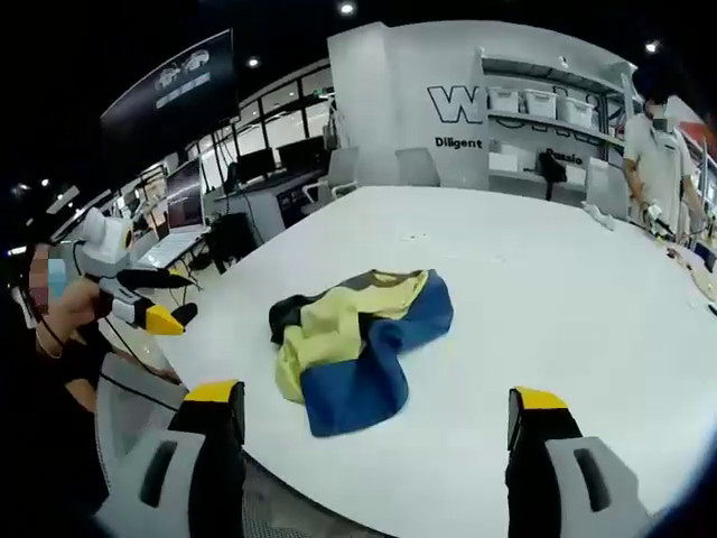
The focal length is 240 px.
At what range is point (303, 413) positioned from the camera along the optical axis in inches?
10.08

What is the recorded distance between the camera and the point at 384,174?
2484 mm

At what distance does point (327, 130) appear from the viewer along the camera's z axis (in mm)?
2289

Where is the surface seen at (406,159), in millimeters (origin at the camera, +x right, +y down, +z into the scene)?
(313, -1064, 1890)

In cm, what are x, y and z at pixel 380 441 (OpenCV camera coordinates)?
(1.1, 17.8, 21.8)

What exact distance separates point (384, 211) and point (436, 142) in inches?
81.18

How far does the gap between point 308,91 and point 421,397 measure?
4202mm

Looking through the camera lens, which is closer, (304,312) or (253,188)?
(304,312)

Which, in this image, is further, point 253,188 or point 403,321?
point 253,188

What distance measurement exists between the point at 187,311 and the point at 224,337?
177 mm

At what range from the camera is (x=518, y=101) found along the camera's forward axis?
1289mm

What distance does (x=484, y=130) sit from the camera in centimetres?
154.8

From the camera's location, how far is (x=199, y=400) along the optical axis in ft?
0.235

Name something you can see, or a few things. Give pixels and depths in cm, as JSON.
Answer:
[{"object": "garment", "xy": [359, 342], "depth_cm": 29.5}]

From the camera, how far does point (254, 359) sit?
13.26 inches

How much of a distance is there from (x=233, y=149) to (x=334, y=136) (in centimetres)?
313.9

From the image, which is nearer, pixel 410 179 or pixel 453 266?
pixel 453 266

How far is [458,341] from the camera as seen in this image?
321 millimetres
